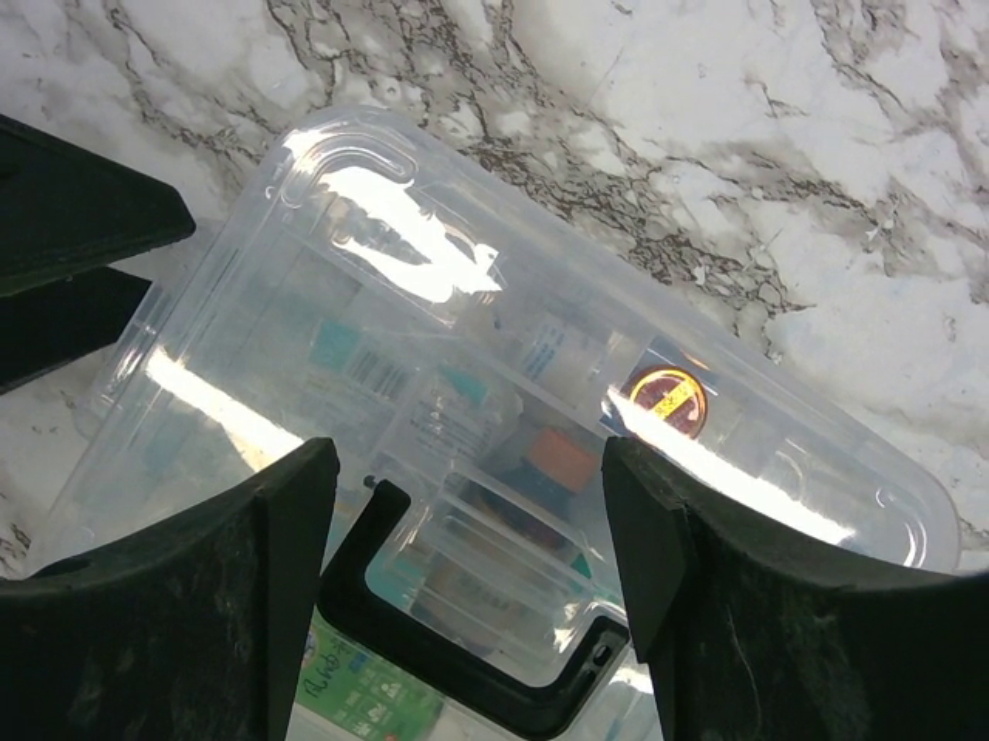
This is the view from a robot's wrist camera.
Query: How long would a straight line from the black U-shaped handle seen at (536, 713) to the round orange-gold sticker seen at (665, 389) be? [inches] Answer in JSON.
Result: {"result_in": 4}
